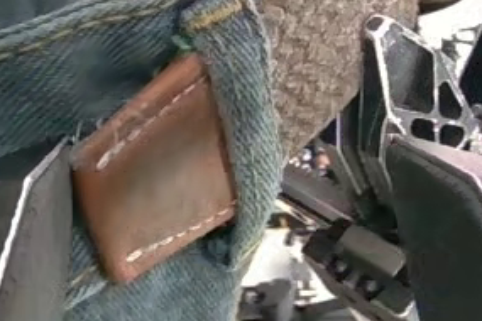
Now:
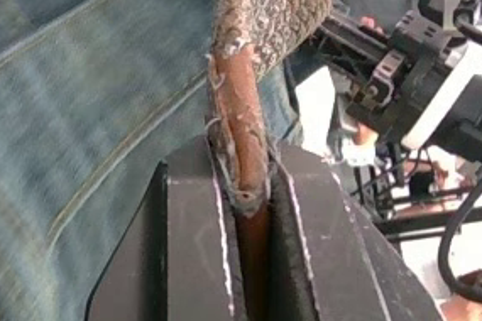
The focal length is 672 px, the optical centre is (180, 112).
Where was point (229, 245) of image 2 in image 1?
on the gripper
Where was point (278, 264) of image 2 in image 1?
on the gripper
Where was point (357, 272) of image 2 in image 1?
on the gripper
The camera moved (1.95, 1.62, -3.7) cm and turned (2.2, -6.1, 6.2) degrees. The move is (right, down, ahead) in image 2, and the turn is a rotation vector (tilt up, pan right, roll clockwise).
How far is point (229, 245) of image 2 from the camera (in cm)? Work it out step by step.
In image 1: it moves with the camera, so can't triangulate
Depth by eye ≈ 7.0 cm
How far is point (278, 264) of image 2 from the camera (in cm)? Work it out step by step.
In image 1: it moves with the camera, so can't triangulate
Depth by eye ≈ 7.3 cm
